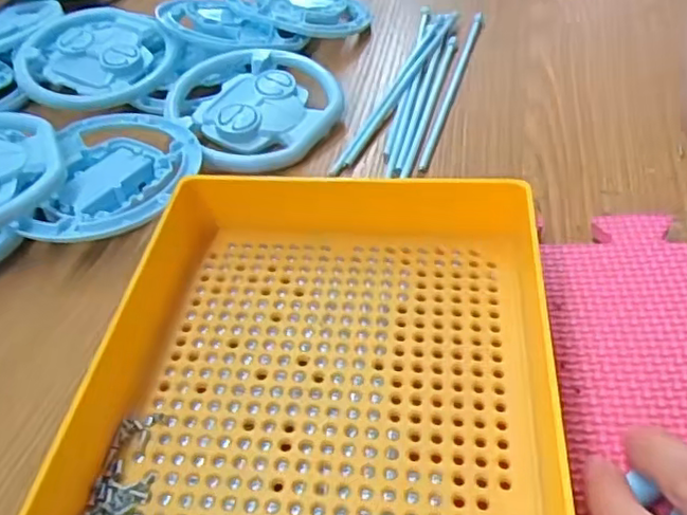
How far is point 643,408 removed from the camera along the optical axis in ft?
0.767

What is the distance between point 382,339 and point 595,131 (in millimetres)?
209

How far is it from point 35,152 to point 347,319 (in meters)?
0.200

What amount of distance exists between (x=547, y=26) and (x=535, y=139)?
0.498 feet

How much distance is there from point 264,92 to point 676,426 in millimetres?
282

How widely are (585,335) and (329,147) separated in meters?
0.191

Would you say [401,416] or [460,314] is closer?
[401,416]

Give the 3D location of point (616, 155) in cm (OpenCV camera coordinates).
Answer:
(14.7, -5.5, 36.0)

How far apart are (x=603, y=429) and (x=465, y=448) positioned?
0.171 ft

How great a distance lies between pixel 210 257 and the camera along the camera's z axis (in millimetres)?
292

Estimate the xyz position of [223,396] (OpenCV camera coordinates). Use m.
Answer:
(-0.043, 0.049, 0.235)

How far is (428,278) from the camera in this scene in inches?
10.72

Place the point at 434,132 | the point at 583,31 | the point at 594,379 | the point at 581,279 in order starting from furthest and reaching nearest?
the point at 583,31
the point at 434,132
the point at 581,279
the point at 594,379

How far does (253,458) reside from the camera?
0.216 meters

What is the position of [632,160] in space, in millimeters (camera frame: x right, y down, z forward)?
(154, -52, 356)

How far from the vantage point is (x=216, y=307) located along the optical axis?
268 mm

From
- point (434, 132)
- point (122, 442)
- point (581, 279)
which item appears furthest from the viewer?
point (434, 132)

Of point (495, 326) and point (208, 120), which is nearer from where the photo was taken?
point (495, 326)

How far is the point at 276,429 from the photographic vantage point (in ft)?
0.731

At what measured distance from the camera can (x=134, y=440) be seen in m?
0.223

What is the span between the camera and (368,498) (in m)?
0.202

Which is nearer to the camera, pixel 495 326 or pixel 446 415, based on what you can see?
pixel 446 415

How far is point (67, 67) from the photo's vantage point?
433 millimetres
